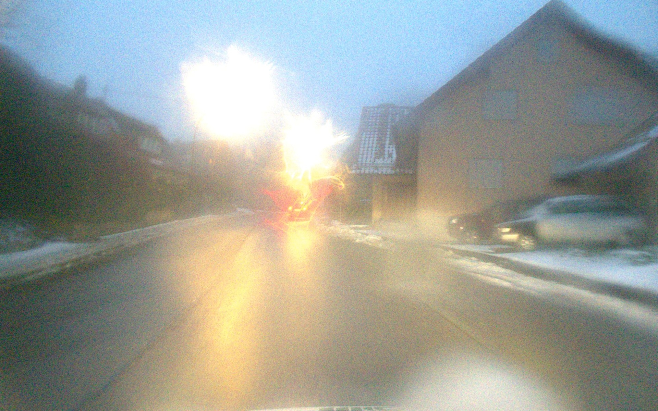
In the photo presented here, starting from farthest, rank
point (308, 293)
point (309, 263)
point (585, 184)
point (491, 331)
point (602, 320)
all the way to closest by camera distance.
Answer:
point (585, 184) > point (309, 263) > point (308, 293) > point (602, 320) > point (491, 331)

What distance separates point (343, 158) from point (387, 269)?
110 ft

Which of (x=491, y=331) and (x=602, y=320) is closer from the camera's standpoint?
(x=491, y=331)

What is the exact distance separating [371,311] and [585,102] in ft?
60.0

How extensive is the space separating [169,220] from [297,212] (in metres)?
17.3

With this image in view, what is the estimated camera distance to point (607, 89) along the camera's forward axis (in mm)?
22594

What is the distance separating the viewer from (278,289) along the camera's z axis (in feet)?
33.5

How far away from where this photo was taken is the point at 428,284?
10.9m

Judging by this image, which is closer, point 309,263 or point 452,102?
point 309,263

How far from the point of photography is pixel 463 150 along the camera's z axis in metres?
23.1

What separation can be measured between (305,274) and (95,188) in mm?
10099

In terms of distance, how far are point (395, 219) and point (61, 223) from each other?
18.1 m

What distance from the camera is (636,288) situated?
32.9ft

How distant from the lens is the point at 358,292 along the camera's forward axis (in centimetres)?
980

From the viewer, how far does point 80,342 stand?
611 centimetres

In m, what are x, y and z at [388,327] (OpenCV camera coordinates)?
(0.69, 1.51, 7.01)

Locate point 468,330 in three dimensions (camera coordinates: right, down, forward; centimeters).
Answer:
(170, 154, 698)

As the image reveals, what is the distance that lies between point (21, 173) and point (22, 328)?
487 inches

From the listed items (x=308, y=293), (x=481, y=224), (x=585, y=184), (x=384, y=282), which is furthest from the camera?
(x=585, y=184)

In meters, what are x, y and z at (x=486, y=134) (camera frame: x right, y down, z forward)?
(6.32, -2.70, 23.07)

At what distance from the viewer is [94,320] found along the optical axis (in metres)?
7.23

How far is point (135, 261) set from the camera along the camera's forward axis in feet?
47.3

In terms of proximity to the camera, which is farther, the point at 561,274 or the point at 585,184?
the point at 585,184
